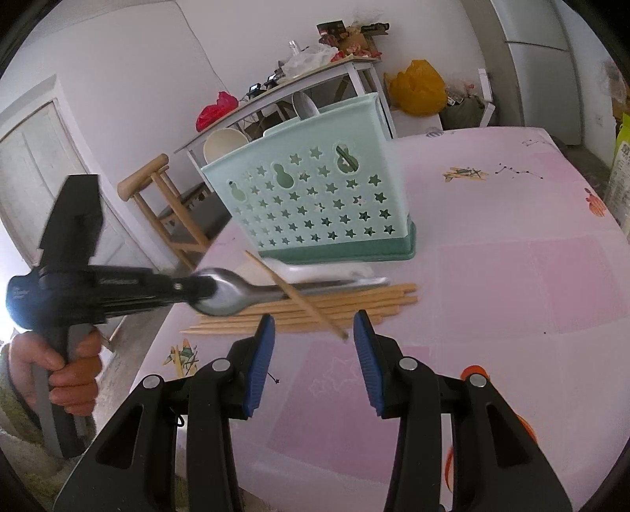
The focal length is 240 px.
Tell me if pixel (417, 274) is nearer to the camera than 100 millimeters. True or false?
False.
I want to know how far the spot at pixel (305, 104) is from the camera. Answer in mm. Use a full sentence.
The photo places the spot at pixel (305, 104) at a depth of 184 millimeters.
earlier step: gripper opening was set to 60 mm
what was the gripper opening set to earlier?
60 mm
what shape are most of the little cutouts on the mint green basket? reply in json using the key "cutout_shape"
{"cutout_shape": "star"}
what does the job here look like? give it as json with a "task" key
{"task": "handling utensils and wooden sticks beside a basket on a table"}
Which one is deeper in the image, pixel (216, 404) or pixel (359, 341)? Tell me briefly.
For pixel (359, 341) versus pixel (216, 404), the deeper object is pixel (359, 341).
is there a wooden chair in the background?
yes, there is
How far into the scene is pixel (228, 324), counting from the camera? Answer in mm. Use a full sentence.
From the look of it, pixel (228, 324) is 246 millimeters from the camera.
